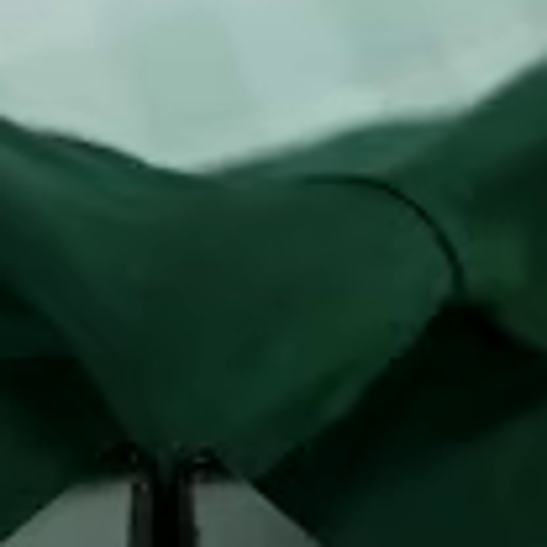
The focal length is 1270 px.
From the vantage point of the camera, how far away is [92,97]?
14.42 inches

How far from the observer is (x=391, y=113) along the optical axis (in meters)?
0.417

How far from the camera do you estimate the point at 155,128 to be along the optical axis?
0.374 metres

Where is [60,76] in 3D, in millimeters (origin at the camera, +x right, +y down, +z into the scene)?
(-62, -57, 363)

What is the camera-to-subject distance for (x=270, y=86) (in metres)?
0.397

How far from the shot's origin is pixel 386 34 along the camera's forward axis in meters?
0.424

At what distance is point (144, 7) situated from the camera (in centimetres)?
38.2

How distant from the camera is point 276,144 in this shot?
0.393 metres

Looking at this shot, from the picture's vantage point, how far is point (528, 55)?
0.452 meters

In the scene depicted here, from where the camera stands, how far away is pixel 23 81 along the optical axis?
1.172 feet
